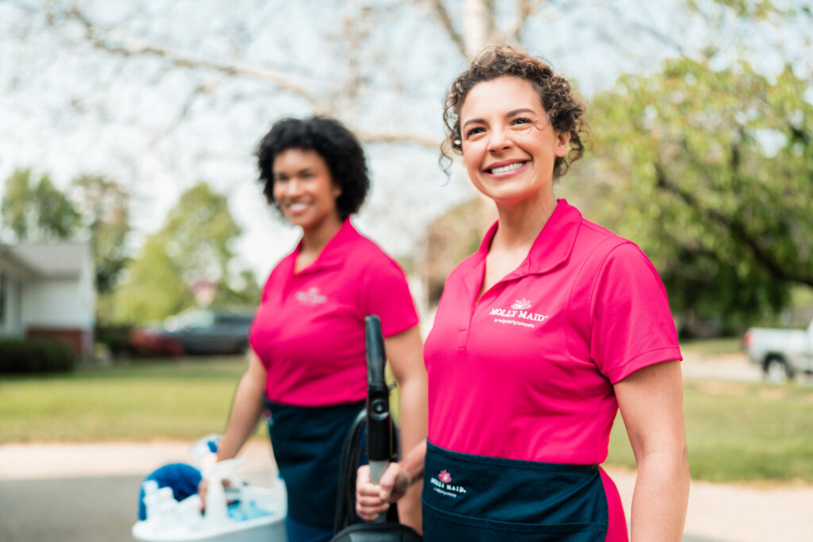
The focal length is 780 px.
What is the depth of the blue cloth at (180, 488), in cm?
281.1
